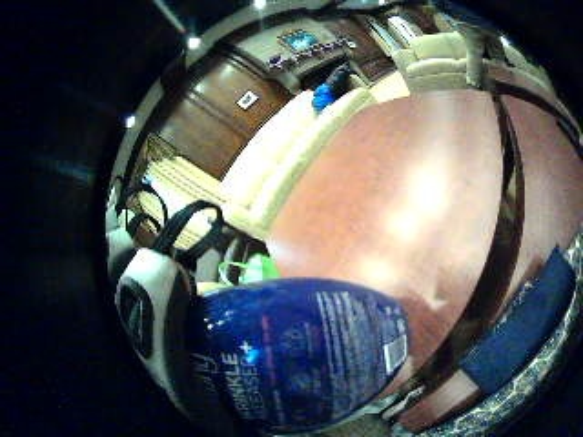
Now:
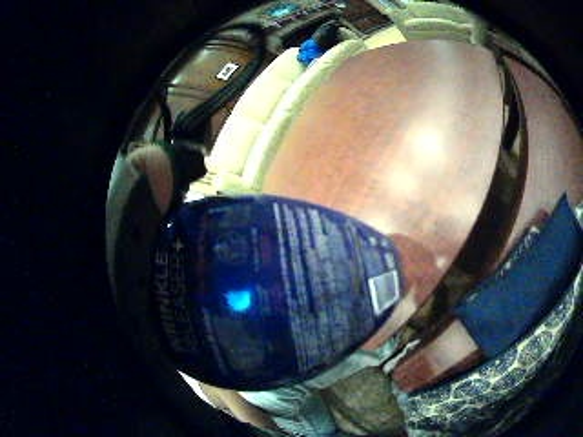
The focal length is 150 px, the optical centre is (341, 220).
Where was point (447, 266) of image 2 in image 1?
[450, 325]
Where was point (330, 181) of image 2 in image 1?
[342, 239]
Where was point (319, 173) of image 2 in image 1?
[328, 231]
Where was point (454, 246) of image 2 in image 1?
[458, 306]
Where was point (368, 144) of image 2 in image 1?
[378, 208]
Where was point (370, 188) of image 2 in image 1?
[379, 252]
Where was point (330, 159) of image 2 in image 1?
[339, 218]
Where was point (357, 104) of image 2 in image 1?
[367, 164]
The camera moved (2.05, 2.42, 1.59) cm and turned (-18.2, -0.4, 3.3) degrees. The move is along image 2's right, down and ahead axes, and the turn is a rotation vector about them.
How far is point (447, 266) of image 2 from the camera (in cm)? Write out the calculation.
Same point in image 1: (450, 325)
Lens distortion: too large to triangulate
Estimated depth ≈ 14.0 cm
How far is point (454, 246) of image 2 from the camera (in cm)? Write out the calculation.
Same point in image 1: (458, 306)
Lens distortion: too large to triangulate
Estimated depth ≈ 14.0 cm
